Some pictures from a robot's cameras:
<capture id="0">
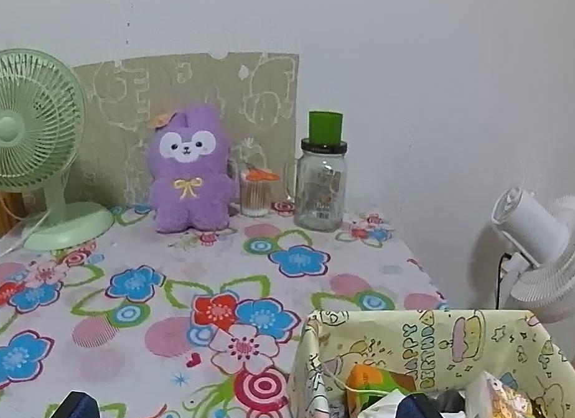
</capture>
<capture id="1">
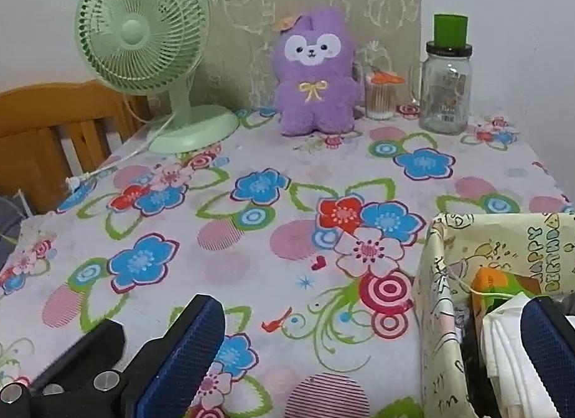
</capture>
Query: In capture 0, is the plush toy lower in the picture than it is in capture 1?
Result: yes
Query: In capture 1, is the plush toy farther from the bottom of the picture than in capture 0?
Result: yes
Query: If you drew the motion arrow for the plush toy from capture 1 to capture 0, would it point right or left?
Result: left
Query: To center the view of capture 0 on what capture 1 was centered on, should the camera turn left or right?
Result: left
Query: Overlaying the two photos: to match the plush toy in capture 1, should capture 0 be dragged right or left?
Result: right
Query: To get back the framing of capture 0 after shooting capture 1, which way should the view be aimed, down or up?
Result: up
